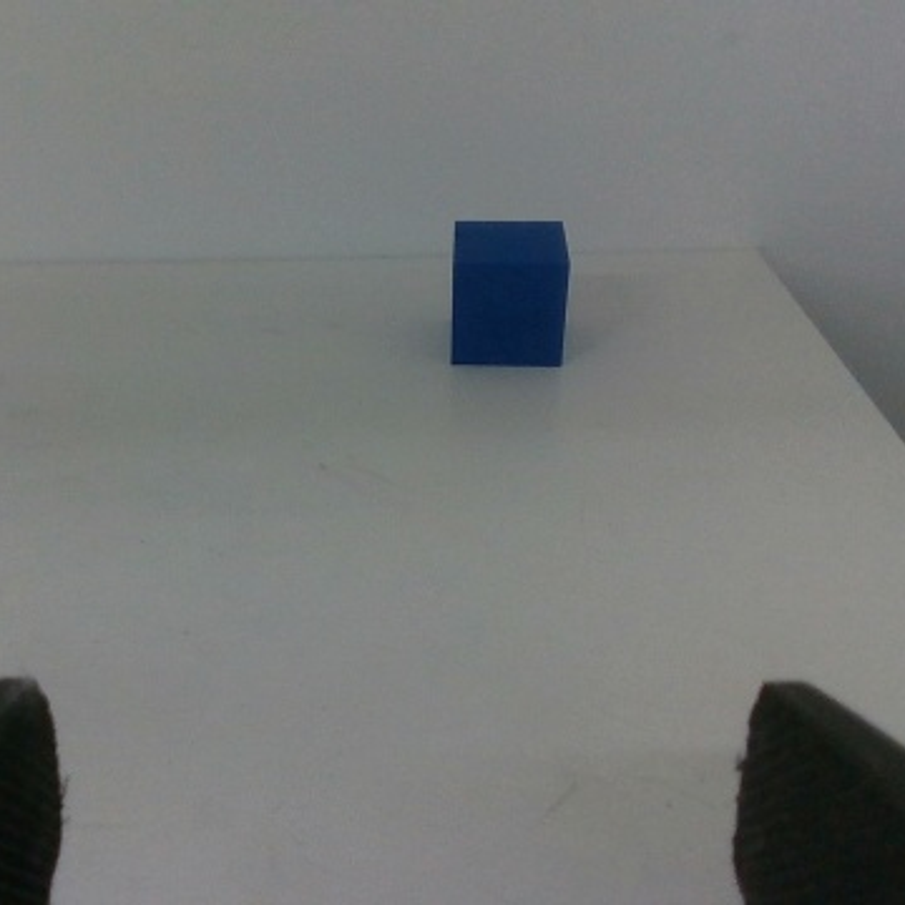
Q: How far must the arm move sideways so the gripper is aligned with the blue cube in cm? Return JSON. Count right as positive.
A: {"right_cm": 6.8}
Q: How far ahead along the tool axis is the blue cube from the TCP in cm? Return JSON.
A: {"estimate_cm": 39.2}
